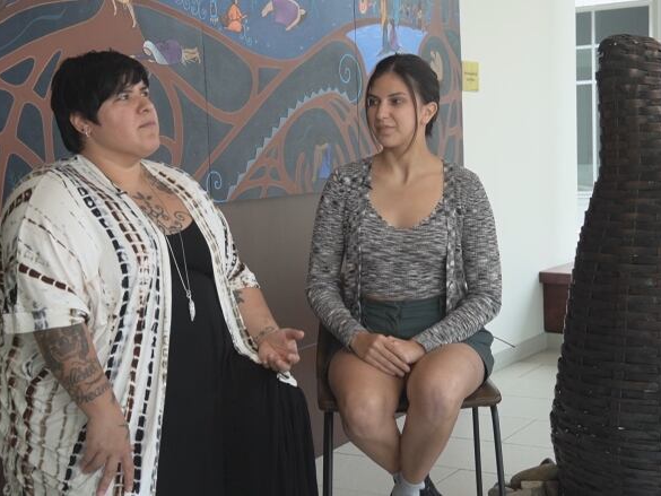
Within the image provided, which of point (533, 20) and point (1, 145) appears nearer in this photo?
point (1, 145)

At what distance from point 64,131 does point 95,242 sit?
1.01 feet

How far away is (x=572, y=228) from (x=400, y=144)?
3.74m

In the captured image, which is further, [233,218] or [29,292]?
[233,218]

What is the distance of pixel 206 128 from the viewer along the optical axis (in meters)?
3.04

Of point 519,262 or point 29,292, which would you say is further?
point 519,262

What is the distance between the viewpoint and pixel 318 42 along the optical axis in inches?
141

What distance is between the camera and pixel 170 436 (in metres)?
2.10

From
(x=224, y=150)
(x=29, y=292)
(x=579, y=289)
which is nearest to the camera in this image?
(x=29, y=292)

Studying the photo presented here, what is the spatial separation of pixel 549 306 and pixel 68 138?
4.05 meters

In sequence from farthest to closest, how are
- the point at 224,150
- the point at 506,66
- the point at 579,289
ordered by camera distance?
1. the point at 506,66
2. the point at 224,150
3. the point at 579,289

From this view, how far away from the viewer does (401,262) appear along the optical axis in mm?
2649

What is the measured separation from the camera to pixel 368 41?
3.91 m

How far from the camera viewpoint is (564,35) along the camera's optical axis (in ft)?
19.3

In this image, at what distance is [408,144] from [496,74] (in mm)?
2569

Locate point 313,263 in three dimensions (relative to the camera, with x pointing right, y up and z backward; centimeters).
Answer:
(-5, -4, -274)

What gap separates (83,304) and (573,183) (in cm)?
475

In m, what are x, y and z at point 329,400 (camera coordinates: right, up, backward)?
(0.00, -0.39, -2.51)

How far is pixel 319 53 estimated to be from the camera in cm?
359

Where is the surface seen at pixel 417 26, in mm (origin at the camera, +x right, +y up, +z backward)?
(382, 974, -4286)

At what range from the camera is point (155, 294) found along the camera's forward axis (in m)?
2.03

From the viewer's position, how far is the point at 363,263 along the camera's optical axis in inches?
106

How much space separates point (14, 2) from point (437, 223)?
1224mm
